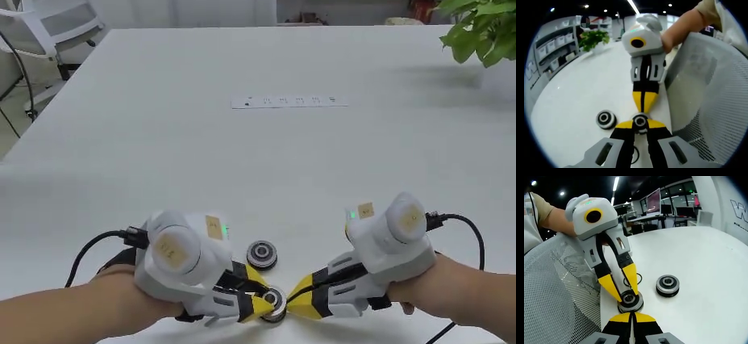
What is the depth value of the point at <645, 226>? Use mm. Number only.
2605
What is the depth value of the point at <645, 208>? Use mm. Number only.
3977
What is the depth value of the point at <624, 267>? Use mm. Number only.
129
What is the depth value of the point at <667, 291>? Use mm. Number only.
123
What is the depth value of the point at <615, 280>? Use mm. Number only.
200
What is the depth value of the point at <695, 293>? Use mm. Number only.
121
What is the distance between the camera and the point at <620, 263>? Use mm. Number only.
130
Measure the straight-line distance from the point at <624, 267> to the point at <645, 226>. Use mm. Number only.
2735
